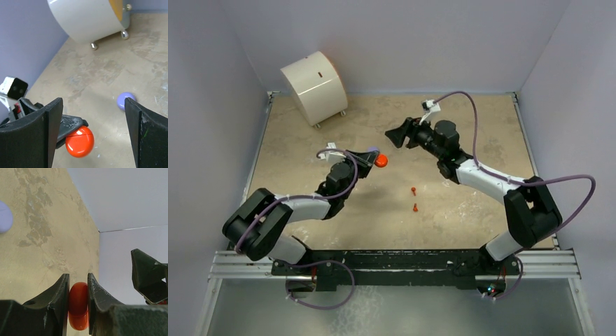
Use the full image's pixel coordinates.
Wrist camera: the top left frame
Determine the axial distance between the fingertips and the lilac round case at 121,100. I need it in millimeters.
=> About 112 millimeters.
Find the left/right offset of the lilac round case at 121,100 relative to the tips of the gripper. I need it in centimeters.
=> Right 7.1 centimeters.
